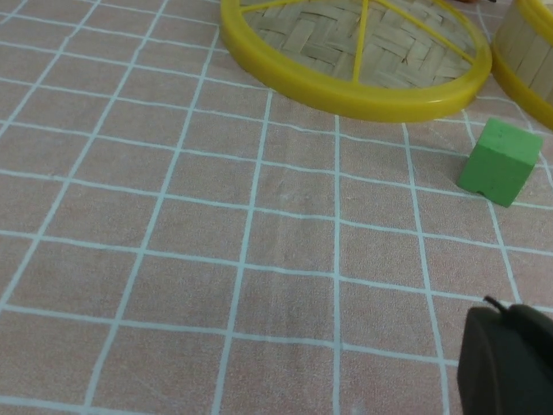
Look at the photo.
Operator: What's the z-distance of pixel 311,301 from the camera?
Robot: ~24 centimetres
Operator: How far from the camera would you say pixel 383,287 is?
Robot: ~26 centimetres
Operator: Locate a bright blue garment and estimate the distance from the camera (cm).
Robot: I'd need a view that shows the bright blue garment, and this one doesn't.
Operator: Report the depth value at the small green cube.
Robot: ~30 centimetres
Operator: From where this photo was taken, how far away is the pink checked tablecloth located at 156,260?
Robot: ~25 centimetres
